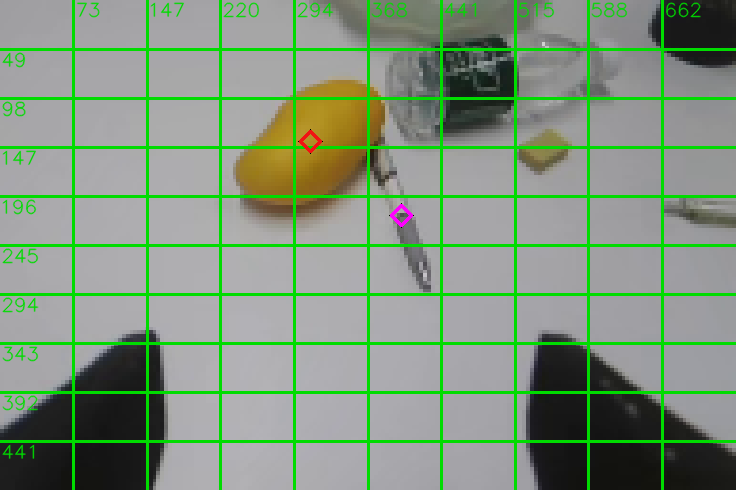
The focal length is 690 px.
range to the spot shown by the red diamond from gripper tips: 12.4 inches
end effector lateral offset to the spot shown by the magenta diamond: 1.7 inches to the right
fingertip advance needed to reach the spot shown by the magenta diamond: 12.2 inches
